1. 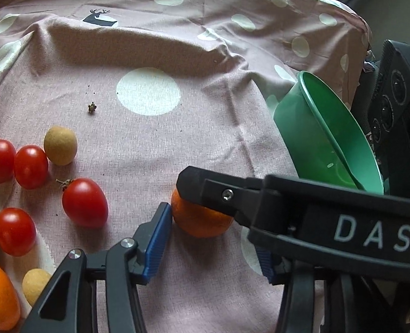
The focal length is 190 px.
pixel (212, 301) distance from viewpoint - 4 inches
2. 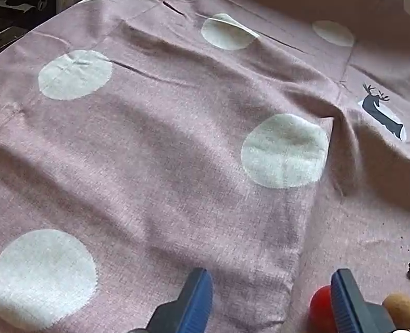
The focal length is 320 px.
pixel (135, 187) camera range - 8 inches
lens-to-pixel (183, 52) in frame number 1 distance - 7 inches
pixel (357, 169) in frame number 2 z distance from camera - 9 inches
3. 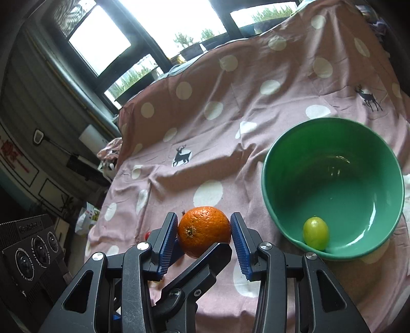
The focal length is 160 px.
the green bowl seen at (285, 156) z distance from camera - 9 inches
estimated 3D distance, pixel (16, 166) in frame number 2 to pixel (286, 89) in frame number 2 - 9 inches
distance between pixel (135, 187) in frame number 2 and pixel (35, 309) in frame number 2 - 4 inches
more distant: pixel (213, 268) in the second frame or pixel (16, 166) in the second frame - Pixel (16, 166) in the second frame
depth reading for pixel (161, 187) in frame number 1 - 5 inches
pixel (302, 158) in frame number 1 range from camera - 6 inches
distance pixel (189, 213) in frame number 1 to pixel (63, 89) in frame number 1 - 6 inches
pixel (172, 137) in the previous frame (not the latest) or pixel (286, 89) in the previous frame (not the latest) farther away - Pixel (286, 89) in the previous frame (not the latest)
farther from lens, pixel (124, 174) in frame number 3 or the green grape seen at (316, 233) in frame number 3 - Pixel (124, 174) in frame number 3
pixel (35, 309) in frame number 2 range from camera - 5 inches
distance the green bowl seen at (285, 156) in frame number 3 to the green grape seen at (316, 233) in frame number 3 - 5 inches
